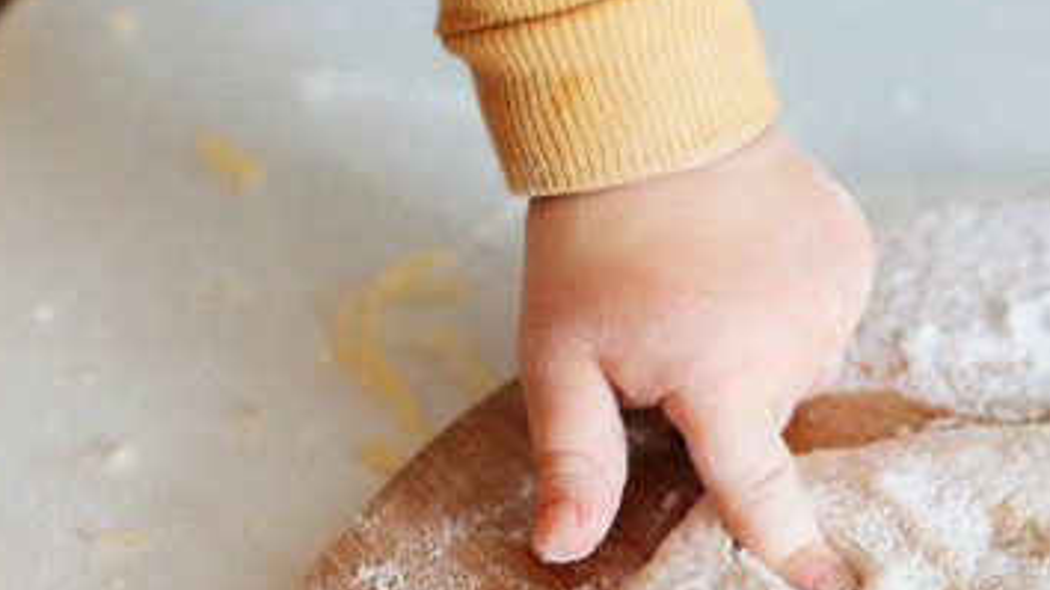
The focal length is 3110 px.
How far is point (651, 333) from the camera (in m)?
0.563
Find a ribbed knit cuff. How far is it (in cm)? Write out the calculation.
Location: (624, 78)
Edge pixels: (490, 126), (757, 37)
Size in the image = √((757 − 490)² + (126 − 37)²) = 281 px
Actual size ≈ 5.2 cm
Depth = focal length × actual size / size in the image = 3110 × 5.2 / 281 = 57.6 cm
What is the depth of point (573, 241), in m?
0.581
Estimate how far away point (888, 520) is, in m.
0.555
